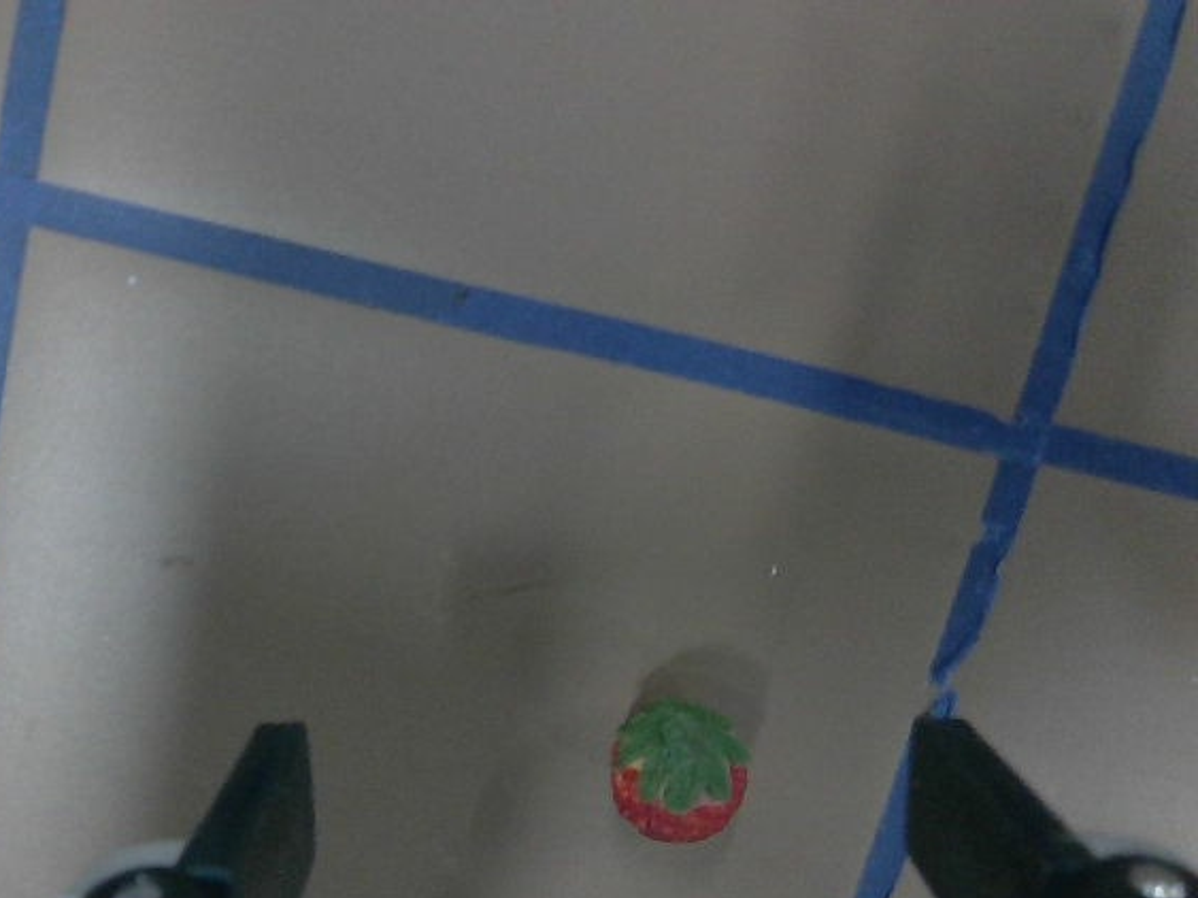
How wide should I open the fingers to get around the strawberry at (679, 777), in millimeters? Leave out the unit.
30
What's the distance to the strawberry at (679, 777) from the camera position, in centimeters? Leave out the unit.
21.6
